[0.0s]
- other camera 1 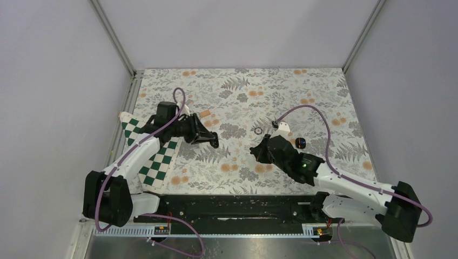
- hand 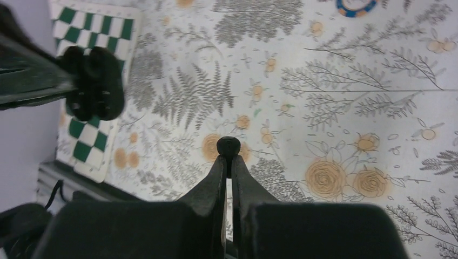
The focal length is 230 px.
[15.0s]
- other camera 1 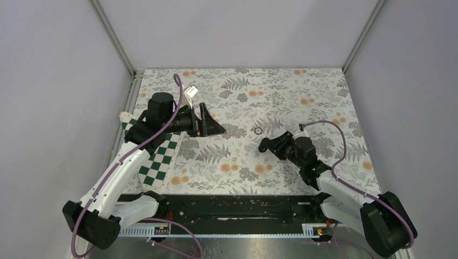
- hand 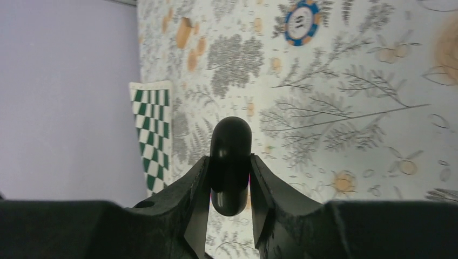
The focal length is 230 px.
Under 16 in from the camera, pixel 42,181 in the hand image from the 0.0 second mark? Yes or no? No.
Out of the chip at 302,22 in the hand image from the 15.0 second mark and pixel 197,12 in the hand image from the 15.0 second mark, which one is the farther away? pixel 197,12 in the hand image from the 15.0 second mark
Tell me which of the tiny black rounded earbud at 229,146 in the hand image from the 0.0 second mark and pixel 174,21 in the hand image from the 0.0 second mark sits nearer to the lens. tiny black rounded earbud at 229,146 in the hand image from the 0.0 second mark
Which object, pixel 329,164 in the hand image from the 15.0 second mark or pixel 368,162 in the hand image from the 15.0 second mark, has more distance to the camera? pixel 329,164 in the hand image from the 15.0 second mark
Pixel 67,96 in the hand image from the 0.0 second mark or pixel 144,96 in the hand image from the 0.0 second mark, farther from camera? pixel 144,96 in the hand image from the 0.0 second mark
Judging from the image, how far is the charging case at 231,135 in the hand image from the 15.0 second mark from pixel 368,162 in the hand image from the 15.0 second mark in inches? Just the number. 4.4
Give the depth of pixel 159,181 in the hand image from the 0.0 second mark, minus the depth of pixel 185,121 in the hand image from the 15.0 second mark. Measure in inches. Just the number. -2.9
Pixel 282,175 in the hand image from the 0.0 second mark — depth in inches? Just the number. 10.6
